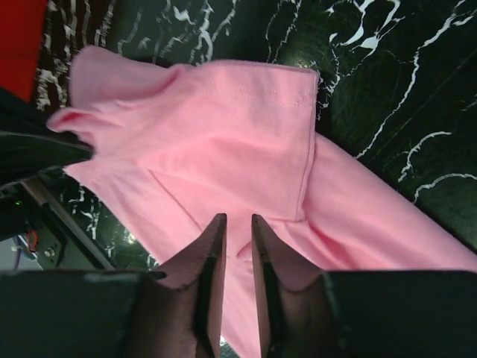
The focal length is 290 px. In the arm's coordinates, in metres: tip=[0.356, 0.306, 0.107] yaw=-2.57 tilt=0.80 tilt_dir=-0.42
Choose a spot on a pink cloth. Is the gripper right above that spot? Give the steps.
Pink cloth: pixel (194, 143)
Spot straight below the gripper: (287, 189)
Gap right in the picture ≈ -0.081 m
Gap up in the picture ≈ 0.029 m
Picture right, in the arm's axes = (cos(yaw), sin(yaw)) = (cos(-2.57), sin(-2.57)) = (-0.841, -0.541)
Picture up, in the arm's axes = (-sin(yaw), cos(yaw)) = (0.541, -0.841)
Move = gap right × picture right + gap up × picture up = -0.081 × (-0.841, -0.541) + 0.029 × (0.541, -0.841) = (0.084, 0.019) m
Goal = tip + move = (0.356, 0.306) + (0.084, 0.019) = (0.440, 0.325) m
Length of the move = √(0.084² + 0.019²) = 0.086 m
Lined up (within 0.02 m)? 0.086 ≥ 0.02, so no
